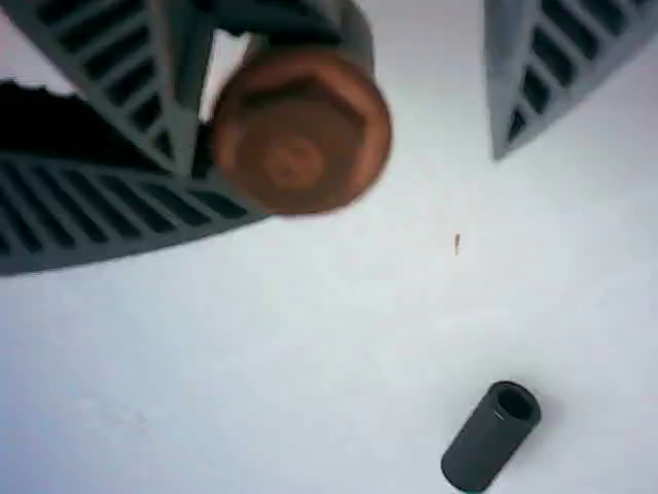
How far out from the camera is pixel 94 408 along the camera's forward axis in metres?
0.220

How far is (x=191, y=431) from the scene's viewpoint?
0.225 meters

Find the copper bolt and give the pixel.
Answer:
[299, 135]

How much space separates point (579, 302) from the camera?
0.314m

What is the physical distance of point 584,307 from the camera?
31.4 centimetres

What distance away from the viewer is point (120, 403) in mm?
222

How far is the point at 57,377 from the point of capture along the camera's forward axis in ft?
0.718
